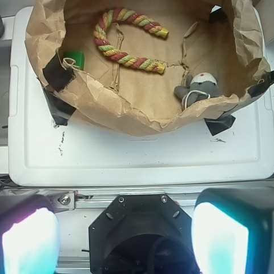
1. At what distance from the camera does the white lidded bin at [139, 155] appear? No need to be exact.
roughly 28 cm
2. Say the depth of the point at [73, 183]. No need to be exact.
roughly 27 cm
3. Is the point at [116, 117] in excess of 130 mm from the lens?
yes
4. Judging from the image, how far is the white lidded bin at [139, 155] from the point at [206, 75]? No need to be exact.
roughly 14 cm
